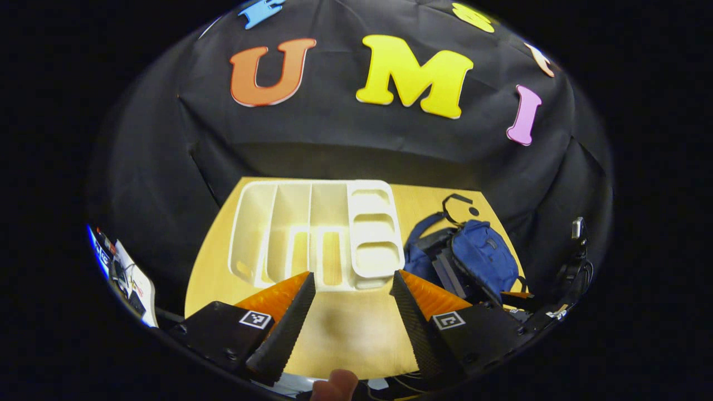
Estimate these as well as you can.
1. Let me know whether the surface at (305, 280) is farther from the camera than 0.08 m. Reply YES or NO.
YES
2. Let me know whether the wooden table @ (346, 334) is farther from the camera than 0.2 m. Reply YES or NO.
YES
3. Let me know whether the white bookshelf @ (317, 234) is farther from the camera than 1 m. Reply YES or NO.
NO
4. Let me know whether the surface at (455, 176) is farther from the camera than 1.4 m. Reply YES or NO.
NO
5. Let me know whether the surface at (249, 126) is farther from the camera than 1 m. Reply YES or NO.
NO
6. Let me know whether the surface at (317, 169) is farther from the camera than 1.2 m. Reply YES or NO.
NO
